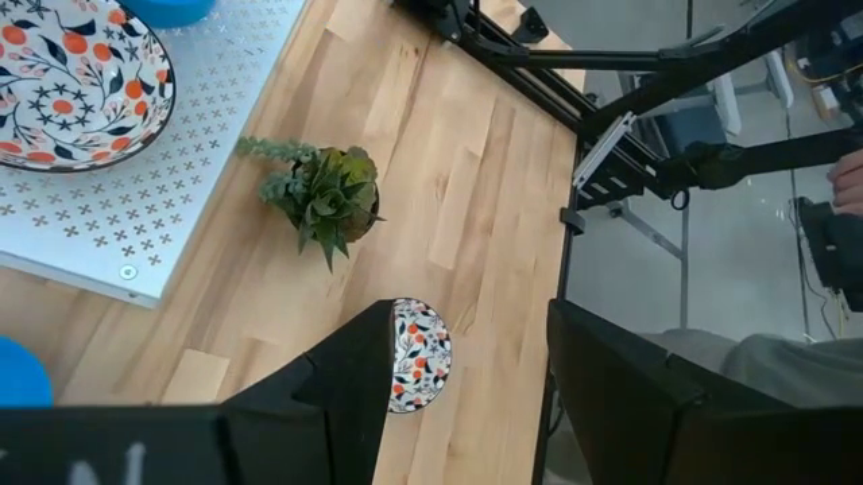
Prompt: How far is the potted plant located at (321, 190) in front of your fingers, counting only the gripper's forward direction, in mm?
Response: 309 mm

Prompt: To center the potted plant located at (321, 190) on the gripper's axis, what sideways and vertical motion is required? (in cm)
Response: 11.9 cm left, 3.6 cm down

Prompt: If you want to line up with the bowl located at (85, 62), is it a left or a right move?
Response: left

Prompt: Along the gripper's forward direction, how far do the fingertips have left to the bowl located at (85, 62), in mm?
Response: 210 mm

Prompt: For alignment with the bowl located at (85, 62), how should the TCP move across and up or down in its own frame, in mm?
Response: 240 mm left, 72 mm up

